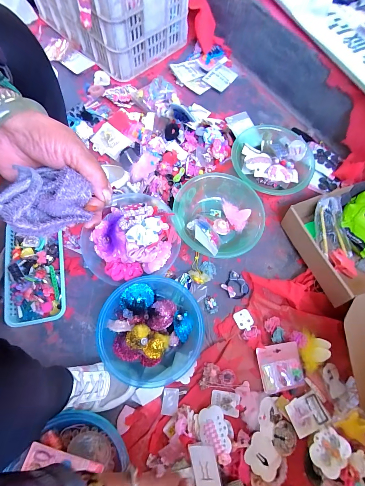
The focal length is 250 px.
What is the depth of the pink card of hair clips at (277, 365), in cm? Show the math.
Endpoints: (274, 344), (284, 391)
Real span ≈ 11.4 cm
Span in the image = √((284 - 274)² + (391 - 344)²) = 48 px
Distance from the camera = focal length · real span / span in the image = 250 · 11.4 / 48 = 59.4 cm
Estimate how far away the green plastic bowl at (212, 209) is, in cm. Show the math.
Endpoints: (171, 216), (265, 216)
Real span ≈ 25.4 cm
Span in the image = 265 - 171 = 94 px
Distance from the camera = focal length · real span / span in the image = 250 · 25.4 / 94 = 67.6 cm
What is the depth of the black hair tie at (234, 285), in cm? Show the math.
Endpoints: (229, 272), (247, 294)
Real span ≈ 7.6 cm
Span in the image = √((247 - 229)² + (294 - 272)²) = 28 px
Distance from the camera = focal length · real span / span in the image = 250 · 7.6 / 28 = 67.9 cm
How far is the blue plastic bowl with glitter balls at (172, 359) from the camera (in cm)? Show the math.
Endpoints: (149, 275), (149, 388)
Real span ≈ 25.5 cm
Span in the image = 388 - 275 = 113 px
Distance from the camera = focal length · real span / span in the image = 250 · 25.5 / 113 = 56.4 cm
